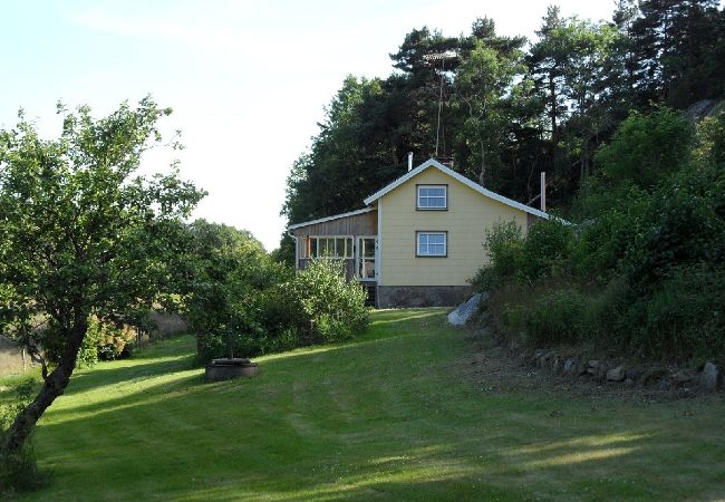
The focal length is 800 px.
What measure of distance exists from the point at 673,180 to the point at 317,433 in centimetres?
783

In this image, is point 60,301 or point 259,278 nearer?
point 60,301

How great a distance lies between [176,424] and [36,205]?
5444 mm

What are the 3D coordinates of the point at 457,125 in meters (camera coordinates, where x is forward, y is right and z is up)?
(53.41, 6.39, 8.41)

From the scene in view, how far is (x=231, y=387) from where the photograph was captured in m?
17.8

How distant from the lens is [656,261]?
1239 cm

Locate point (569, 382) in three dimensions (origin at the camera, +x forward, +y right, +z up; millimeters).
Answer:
(12578, 3266, -2069)

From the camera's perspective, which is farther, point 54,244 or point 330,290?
point 330,290

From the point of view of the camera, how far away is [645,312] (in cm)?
1200

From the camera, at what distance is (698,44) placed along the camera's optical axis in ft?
164

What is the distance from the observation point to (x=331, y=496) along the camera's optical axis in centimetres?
789

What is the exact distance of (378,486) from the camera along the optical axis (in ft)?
26.3

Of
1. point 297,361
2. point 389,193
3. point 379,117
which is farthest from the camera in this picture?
point 379,117

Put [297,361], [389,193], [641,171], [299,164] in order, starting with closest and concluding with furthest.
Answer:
[297,361], [641,171], [389,193], [299,164]

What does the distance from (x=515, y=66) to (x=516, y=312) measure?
135 feet

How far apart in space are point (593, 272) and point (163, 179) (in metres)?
8.69

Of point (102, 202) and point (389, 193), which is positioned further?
point (389, 193)

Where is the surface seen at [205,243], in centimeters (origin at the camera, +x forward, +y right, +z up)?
(1175, -231, 11)

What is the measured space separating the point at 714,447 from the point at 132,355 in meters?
26.6

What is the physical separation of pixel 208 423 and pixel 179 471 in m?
3.83

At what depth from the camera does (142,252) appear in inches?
406

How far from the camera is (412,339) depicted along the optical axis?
20688 millimetres

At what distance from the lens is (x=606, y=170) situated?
25.2 m
